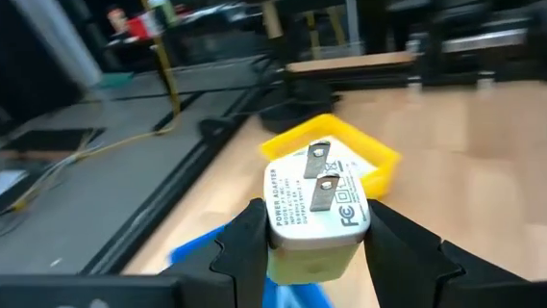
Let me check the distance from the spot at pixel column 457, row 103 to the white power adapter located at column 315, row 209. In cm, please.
49.4 cm

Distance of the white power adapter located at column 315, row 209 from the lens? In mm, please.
94 mm

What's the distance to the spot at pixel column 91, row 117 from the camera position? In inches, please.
151.1 in

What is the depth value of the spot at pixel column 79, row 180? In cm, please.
258.4 cm

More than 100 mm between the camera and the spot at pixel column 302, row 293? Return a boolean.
true

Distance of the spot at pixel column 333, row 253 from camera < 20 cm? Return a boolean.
true

